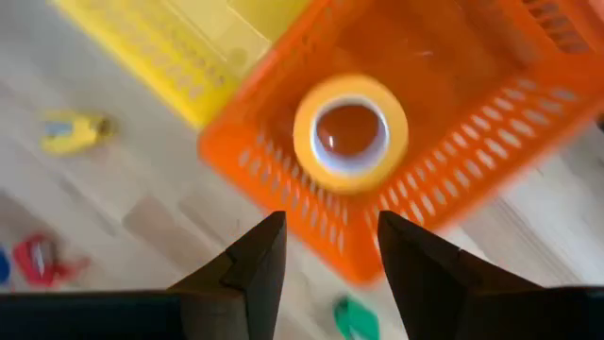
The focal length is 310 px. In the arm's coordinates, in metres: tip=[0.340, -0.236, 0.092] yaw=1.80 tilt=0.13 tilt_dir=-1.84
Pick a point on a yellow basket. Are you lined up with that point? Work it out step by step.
Yellow basket: pixel (190, 43)
Where the gripper would land: (340, 169)
Gap right in the picture ≈ -0.086 m
Gap up in the picture ≈ 0.067 m
Picture right, in the arm's axes = (cos(yaw), sin(yaw)) = (cos(1.80), sin(1.80)) = (-0.227, 0.974)
Picture up, in the arm's axes = (-sin(yaw), cos(yaw)) = (-0.974, -0.227)
Move = gap right × picture right + gap up × picture up = -0.086 × (-0.227, 0.974) + 0.067 × (-0.974, -0.227) = (-0.046, -0.099) m
Goal = tip + move = (0.340, -0.236) + (-0.046, -0.099) = (0.294, -0.335) m
Distance to move = √((-0.046)² + (-0.099)²) = 0.109 m
Lined up (within 0.02 m)? 0.109 ≥ 0.02, so no
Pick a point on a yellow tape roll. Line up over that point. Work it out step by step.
Yellow tape roll: pixel (349, 175)
Where the gripper would land: (340, 169)
Gap right in the picture ≈ 0.005 m
Gap up in the picture ≈ -0.003 m
Picture right, in the arm's axes = (cos(yaw), sin(yaw)) = (cos(1.80), sin(1.80)) = (-0.227, 0.974)
Picture up, in the arm's axes = (-sin(yaw), cos(yaw)) = (-0.974, -0.227)
Move = gap right × picture right + gap up × picture up = 0.005 × (-0.227, 0.974) + (-0.003) × (-0.974, -0.227) = (0.002, 0.006) m
Goal = tip + move = (0.340, -0.236) + (0.002, 0.006) = (0.342, -0.230) m
Distance to move = √(0.002² + 0.006²) = 0.006 m
Lined up before the move (within 0.02 m)? 0.006 < 0.02, so yes
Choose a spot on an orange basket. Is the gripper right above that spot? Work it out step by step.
Orange basket: pixel (487, 64)
Where the gripper would land: (340, 169)
Gap right in the picture ≈ 0.078 m
Gap up in the picture ≈ 0.057 m
Picture right, in the arm's axes = (cos(yaw), sin(yaw)) = (cos(1.80), sin(1.80)) = (-0.227, 0.974)
Picture up, in the arm's axes = (-sin(yaw), cos(yaw)) = (-0.974, -0.227)
Move = gap right × picture right + gap up × picture up = 0.078 × (-0.227, 0.974) + 0.057 × (-0.974, -0.227) = (-0.073, 0.063) m
Goal = tip + move = (0.340, -0.236) + (-0.073, 0.063) = (0.267, -0.173) m
Distance to move = √((-0.073)² + 0.063²) = 0.096 m
Lined up (within 0.02 m)? 0.096 ≥ 0.02, so no
